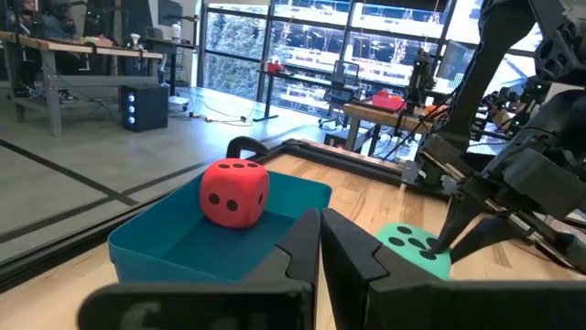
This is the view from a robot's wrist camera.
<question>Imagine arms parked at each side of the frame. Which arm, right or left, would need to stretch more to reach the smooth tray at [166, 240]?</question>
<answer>right</answer>
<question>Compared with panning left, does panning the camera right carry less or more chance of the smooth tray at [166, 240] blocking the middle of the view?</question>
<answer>less</answer>
